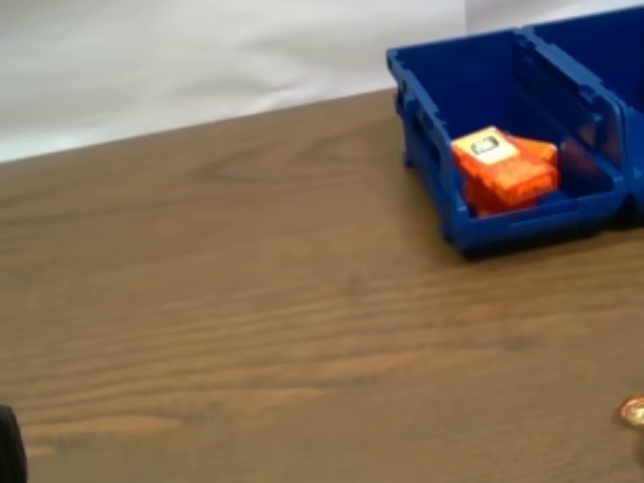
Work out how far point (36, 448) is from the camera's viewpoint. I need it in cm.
The camera is 33.0 cm from point (36, 448).
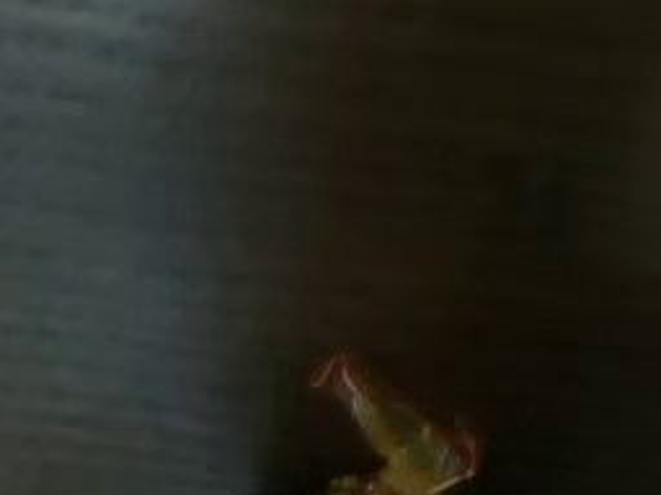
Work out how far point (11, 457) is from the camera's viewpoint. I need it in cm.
The camera is 10.4 cm from point (11, 457).
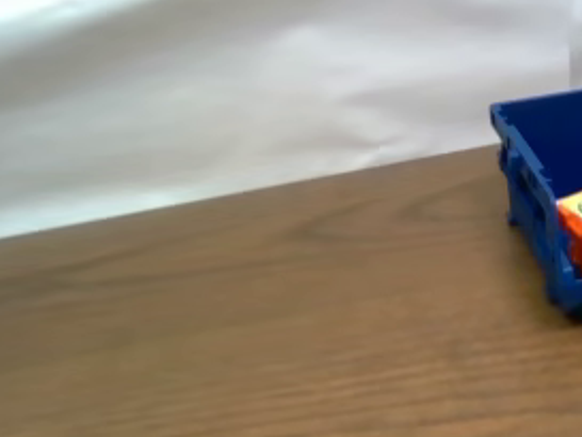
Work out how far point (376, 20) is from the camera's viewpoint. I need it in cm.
The camera is 57.1 cm from point (376, 20).
